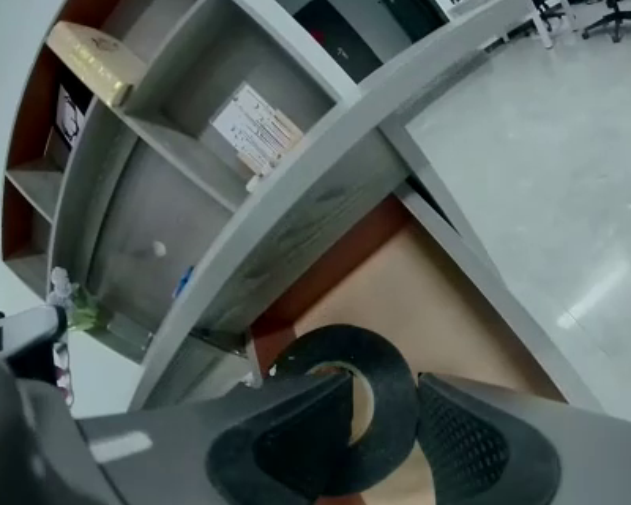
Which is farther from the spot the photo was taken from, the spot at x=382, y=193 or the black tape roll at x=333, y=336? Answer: I think the spot at x=382, y=193.
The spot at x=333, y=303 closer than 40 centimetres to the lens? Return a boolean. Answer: True
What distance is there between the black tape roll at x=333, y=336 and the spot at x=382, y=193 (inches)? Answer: Straight line: 3.8 inches.
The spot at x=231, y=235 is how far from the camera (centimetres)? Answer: Estimated at 9.9 centimetres.
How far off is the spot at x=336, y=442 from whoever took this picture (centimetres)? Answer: I'd estimate 9.2 centimetres.
